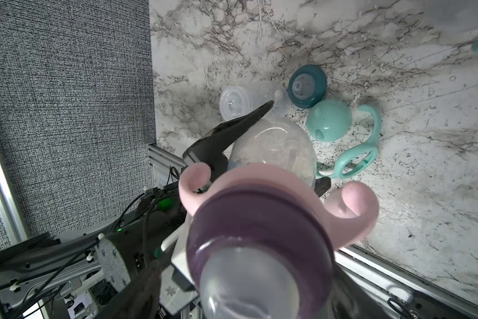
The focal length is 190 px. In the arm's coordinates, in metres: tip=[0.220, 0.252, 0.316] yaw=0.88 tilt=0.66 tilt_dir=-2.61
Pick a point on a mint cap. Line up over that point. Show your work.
Mint cap: pixel (328, 120)
Spot straight below the gripper: (243, 273)
Offset right in the picture ≈ -0.027 m, after correcting for the viewing angle (in raw pixels, the point is right of the landing spot)
Offset up in the picture ≈ 0.062 m
Picture right, in the arm's axes = (cos(yaw), sin(yaw)) = (cos(0.88), sin(0.88)) = (0.637, 0.771)
Picture up, in the arm's axes = (-sin(yaw), cos(yaw)) = (-0.771, 0.637)
Move = offset right · picture right + offset up · picture up = -0.027 · (0.637, 0.771) + 0.062 · (-0.771, 0.637) = (-0.065, 0.019) m
New position = tip + move = (0.220, 0.252) + (-0.065, 0.019) = (0.155, 0.271) m
Length of the move = √((-0.065)² + 0.019²) = 0.068 m
Lined up to begin with (within 0.02 m)? 0.068 ≥ 0.02, so no
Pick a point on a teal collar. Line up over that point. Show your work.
Teal collar: pixel (307, 86)
Spot straight below the gripper: (243, 273)
Offset right in the picture ≈ -0.070 m, after correcting for the viewing angle (in raw pixels, the point is right of the landing spot)
Offset up in the picture ≈ 0.113 m
Picture right, in the arm's axes = (cos(yaw), sin(yaw)) = (cos(0.88), sin(0.88)) = (0.637, 0.771)
Picture up, in the arm's axes = (-sin(yaw), cos(yaw)) = (-0.771, 0.637)
Move = offset right · picture right + offset up · picture up = -0.070 · (0.637, 0.771) + 0.113 · (-0.771, 0.637) = (-0.132, 0.018) m
New position = tip + move = (0.220, 0.252) + (-0.132, 0.018) = (0.088, 0.270) m
Length of the move = √((-0.132)² + 0.018²) = 0.133 m
Lined up to begin with (within 0.02 m)? 0.133 ≥ 0.02, so no
